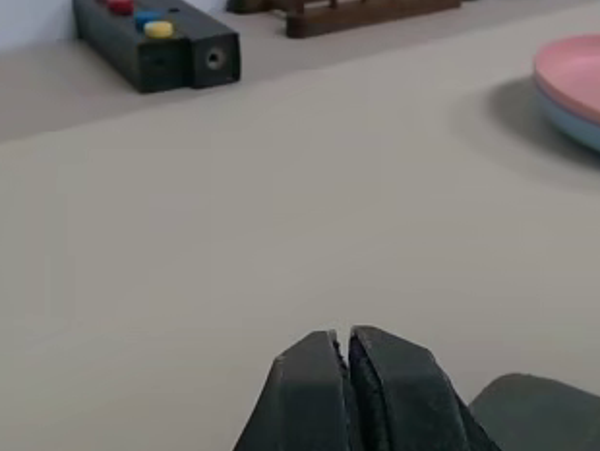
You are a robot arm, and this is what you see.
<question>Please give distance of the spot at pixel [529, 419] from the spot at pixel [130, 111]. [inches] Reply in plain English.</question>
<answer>Just about 15.2 inches.</answer>
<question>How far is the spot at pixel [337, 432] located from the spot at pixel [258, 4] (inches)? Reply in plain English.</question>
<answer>approx 28.8 inches</answer>
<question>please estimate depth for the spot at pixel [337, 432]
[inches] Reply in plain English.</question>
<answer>Around 2.8 inches.</answer>
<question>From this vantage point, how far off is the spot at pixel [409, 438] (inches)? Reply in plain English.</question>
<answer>Estimated at 2.8 inches.</answer>
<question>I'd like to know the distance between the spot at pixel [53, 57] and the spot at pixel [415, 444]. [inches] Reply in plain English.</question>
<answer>Straight line: 25.0 inches.</answer>
